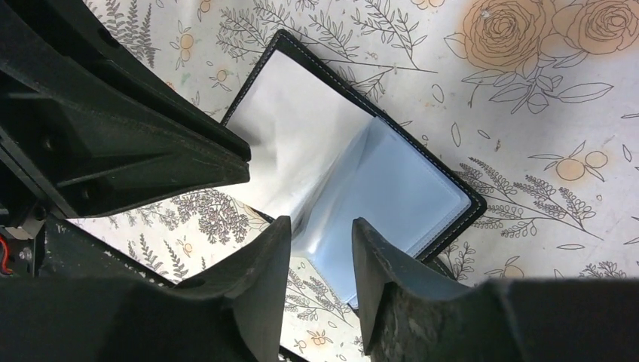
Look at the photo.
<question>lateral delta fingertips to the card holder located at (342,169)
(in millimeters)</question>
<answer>Right 13 mm</answer>
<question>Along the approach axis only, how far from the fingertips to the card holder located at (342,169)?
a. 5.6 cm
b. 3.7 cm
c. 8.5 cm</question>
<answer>a</answer>
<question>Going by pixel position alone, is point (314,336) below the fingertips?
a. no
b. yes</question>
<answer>b</answer>
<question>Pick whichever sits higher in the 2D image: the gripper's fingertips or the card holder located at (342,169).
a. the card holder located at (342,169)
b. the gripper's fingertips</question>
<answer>a</answer>
